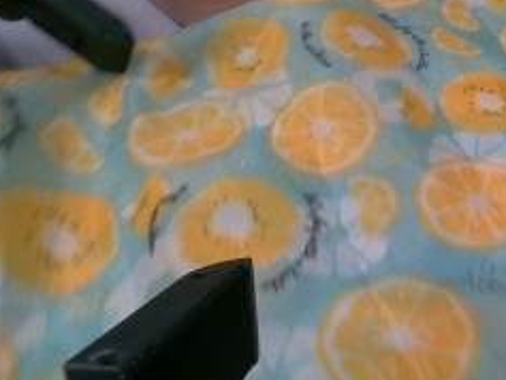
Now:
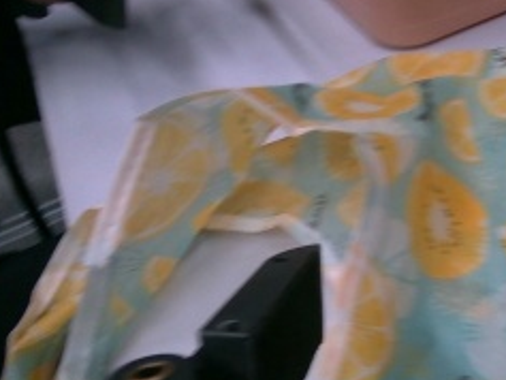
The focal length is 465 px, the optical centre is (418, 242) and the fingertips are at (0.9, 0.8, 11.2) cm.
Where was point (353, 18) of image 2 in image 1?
[149, 1]
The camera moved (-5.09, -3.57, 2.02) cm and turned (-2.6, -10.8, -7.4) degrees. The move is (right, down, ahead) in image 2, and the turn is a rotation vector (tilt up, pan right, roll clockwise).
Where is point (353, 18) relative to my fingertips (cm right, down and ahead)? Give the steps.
In image 1: (149, 1)
Lens distortion: small
Corrected for the turn = (149, 1) rotated by (2.6, 10.8, 7.4) degrees = (282, -32)
Parallax in x = 282 - 353 = -71 px
Pixels from centre = 282 - 418 = -136 px
Depth = (focal length * move right - pixels from centre * move ahead) / parallax = (465 * (-5.09) - (-136) * 2.02) / (-71) = (-2366.85 - (-274.72)) / (-71) = -2092.13 / (-71) = 29.5 cm
Right of the camera ~ -4.2 cm
Down from the camera ~ -14.4 cm
From the fingertips = (right, down, depth) - fingertips = (-4.2, -14.4, 29.5) - (0.9, 0.8, 11.2) = (-5.1, -15.2, 18.3) cm
Between the fingers? no
